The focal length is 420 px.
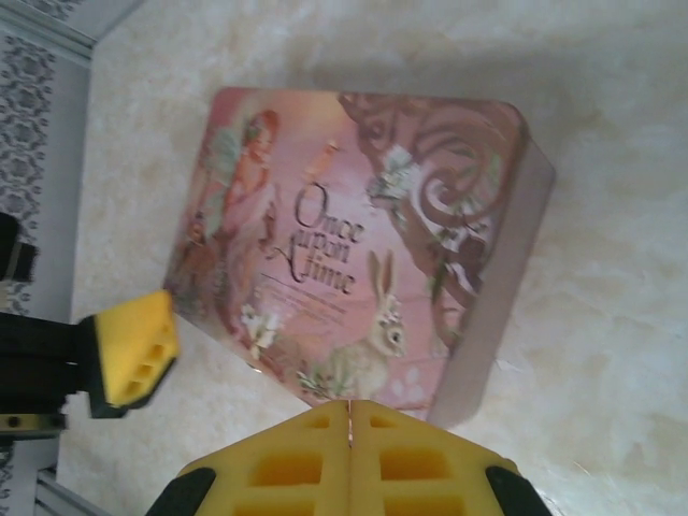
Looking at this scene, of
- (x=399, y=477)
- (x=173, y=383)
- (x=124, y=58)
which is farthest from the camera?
(x=124, y=58)

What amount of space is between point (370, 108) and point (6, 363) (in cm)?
23.2

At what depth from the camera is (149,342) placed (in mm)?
221

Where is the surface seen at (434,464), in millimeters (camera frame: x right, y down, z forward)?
(15, 34, 70)

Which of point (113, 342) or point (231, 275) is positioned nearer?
point (113, 342)

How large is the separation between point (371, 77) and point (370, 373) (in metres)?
0.245

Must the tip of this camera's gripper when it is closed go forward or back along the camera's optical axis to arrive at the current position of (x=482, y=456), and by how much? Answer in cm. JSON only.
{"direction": "back", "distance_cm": 2.7}

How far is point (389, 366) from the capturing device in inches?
8.29

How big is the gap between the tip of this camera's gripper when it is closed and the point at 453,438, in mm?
28

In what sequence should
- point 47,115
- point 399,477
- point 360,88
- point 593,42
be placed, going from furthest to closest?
point 47,115
point 360,88
point 593,42
point 399,477

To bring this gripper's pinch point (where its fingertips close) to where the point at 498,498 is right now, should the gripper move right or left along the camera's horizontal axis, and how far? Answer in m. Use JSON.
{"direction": "right", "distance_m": 0.020}

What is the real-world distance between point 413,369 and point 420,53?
0.241 metres

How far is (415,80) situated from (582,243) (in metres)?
0.171

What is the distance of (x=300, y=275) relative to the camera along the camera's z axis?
0.255 m

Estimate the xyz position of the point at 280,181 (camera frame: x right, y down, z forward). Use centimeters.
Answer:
(-4.2, -5.3, 27.4)

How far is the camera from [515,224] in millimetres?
213

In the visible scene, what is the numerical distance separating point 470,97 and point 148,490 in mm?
521

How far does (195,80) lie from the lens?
508mm

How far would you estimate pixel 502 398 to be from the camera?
0.258 metres

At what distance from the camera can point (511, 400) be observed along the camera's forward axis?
10.02 inches

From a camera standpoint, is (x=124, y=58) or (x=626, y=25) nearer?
(x=626, y=25)

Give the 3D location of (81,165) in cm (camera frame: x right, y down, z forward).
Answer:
(-47.4, -17.6, 75.4)

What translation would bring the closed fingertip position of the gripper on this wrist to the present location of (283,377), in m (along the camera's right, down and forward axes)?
(-0.037, 0.034, 0.161)

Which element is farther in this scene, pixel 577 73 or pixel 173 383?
pixel 173 383

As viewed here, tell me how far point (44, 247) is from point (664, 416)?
2.721ft

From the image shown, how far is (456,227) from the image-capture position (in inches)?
7.74

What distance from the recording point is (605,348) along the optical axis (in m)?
0.228
